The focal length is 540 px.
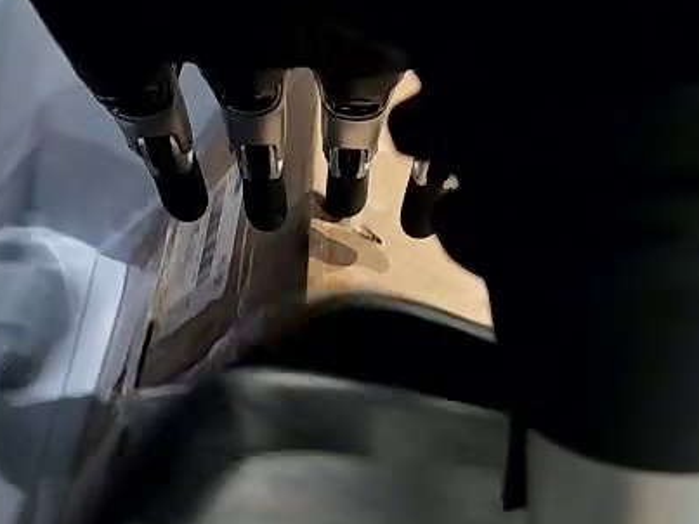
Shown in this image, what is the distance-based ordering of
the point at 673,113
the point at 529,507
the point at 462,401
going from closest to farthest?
the point at 673,113, the point at 529,507, the point at 462,401

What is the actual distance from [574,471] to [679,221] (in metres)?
0.04

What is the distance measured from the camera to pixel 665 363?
0.06m

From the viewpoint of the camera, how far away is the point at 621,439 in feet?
0.22

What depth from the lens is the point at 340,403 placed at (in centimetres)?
16.4

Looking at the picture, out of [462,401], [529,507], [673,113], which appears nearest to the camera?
[673,113]

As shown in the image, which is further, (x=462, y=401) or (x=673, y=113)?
(x=462, y=401)

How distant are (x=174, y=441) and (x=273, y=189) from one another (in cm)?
8.6

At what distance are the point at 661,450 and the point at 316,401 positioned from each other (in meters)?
0.11

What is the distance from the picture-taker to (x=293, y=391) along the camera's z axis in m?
0.16

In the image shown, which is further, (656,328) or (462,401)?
(462,401)

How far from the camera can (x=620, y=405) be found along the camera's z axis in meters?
0.07

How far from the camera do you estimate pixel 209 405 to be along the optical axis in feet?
0.53

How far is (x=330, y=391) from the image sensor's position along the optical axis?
0.16 meters

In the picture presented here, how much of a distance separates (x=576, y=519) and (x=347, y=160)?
115 mm

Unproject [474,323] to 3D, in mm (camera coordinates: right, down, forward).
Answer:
(44, 22, 197)

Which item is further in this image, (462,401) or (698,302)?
(462,401)

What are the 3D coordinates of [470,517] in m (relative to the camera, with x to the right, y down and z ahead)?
(0.039, 0.083, 0.170)

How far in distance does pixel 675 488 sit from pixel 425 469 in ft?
0.36

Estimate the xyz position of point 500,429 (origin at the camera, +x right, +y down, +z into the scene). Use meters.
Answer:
(0.049, 0.054, 0.175)

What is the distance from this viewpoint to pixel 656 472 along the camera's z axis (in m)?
0.07

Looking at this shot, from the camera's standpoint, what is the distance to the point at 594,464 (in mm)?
71

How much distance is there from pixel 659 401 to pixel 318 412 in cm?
11.2
